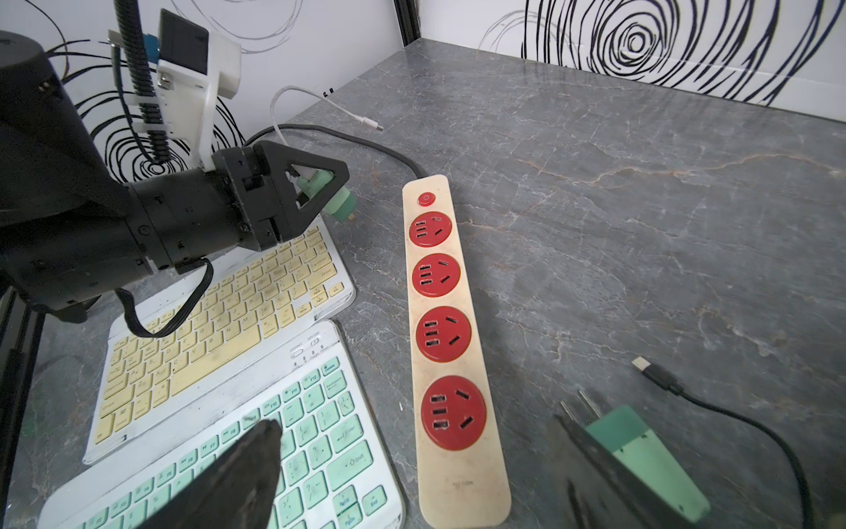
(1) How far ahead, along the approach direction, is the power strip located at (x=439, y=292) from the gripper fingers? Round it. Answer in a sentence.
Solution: To be level with the power strip located at (x=439, y=292), the gripper must still advance 12cm.
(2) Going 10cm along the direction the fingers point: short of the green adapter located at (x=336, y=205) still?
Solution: yep
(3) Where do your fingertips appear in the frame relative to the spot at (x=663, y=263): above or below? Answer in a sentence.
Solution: In the frame, the fingertips are below the spot at (x=663, y=263).
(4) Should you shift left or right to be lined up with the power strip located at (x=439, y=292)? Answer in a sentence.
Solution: Compared with the jaws, the power strip located at (x=439, y=292) is off to the right.
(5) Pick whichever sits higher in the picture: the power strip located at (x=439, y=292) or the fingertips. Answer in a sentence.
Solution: The power strip located at (x=439, y=292) is higher in the picture.
